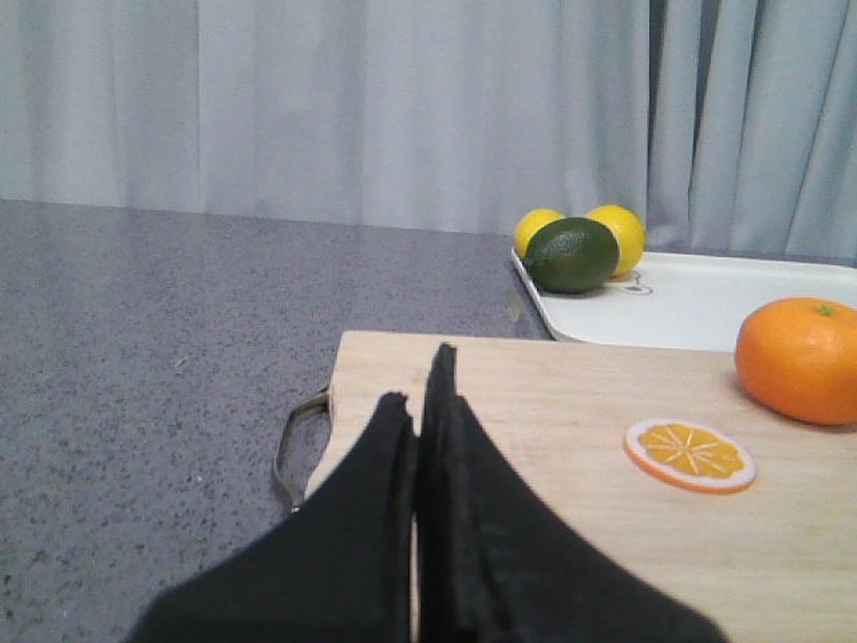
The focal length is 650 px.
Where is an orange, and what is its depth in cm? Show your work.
Pixel: (796, 347)
Edges: (795, 298), (795, 417)
Span in the image = 417 - 298 = 119 px
True span ~ 6.6 cm
Distance = focal length * true span / span in the image = 650 * 6.6 / 119 = 36.1 cm
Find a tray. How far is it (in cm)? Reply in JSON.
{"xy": [676, 300], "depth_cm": 58.4}
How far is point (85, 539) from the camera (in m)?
0.245
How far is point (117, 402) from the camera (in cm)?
34.3
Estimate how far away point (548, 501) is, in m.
0.266
